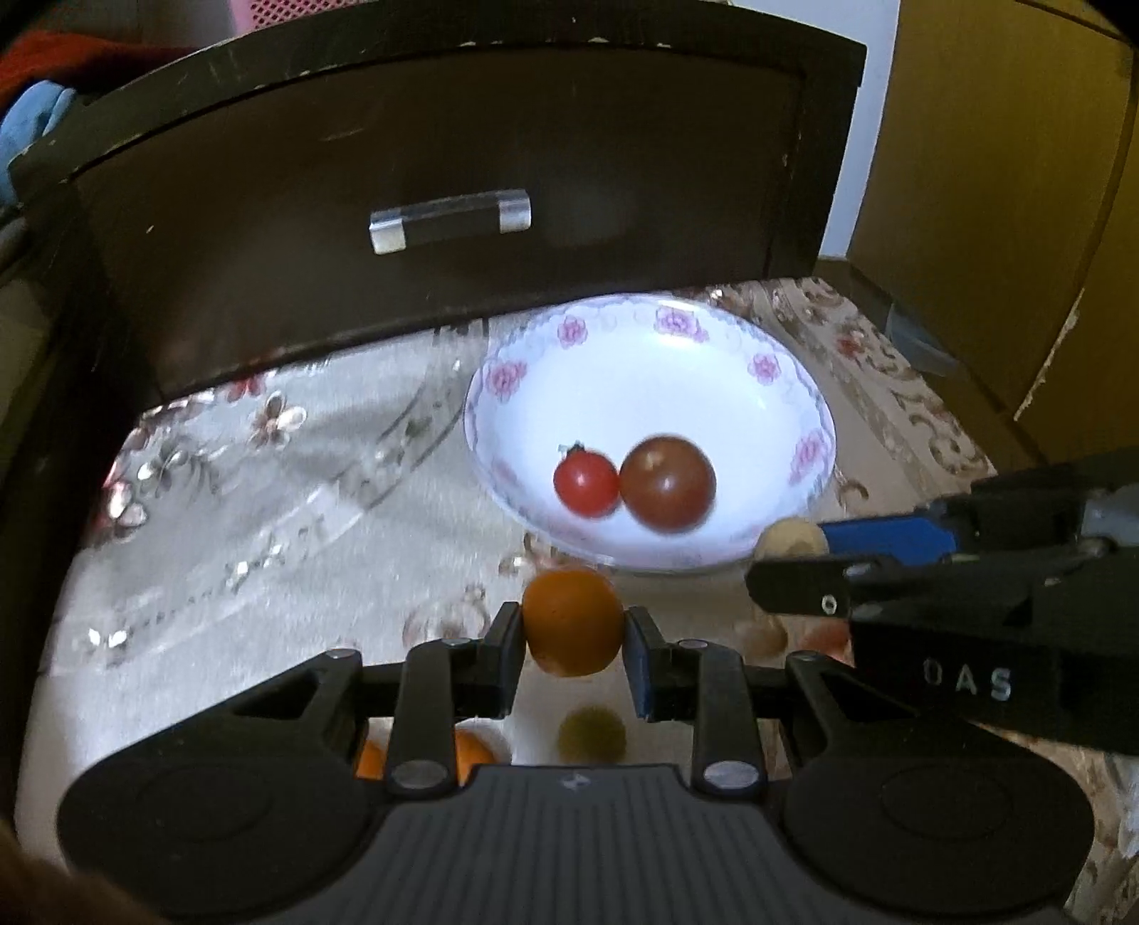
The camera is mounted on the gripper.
I'd like to know the width of the dark tomato seen at (666, 477).
Approx. 41 mm
Determine the physical width of the small red tomato seen at (587, 483).
Approx. 30 mm
How far does the camera sit from the floral plate?
Approx. 294 mm
What's the z-distance of the handle from the camera?
Approx. 259 mm
